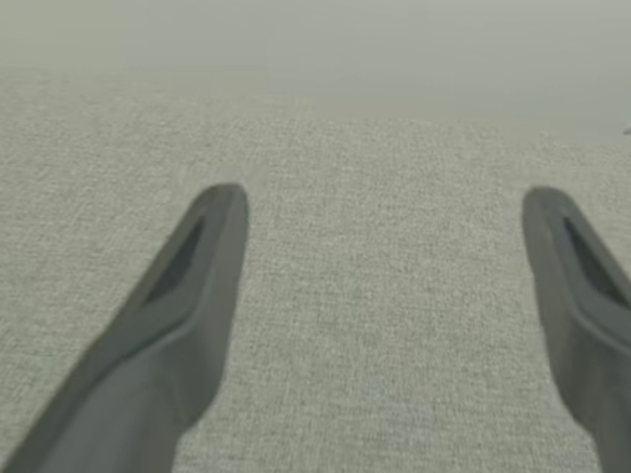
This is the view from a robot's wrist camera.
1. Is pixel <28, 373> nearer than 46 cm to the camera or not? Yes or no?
yes
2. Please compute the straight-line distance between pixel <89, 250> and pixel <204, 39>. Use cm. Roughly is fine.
50
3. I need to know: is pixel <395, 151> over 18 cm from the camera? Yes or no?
yes
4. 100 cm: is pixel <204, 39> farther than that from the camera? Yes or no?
no
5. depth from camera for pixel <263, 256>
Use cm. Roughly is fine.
30
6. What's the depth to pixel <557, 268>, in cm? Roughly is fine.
8
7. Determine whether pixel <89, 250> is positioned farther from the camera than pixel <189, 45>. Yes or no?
no
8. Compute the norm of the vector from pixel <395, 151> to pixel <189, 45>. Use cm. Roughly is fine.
44
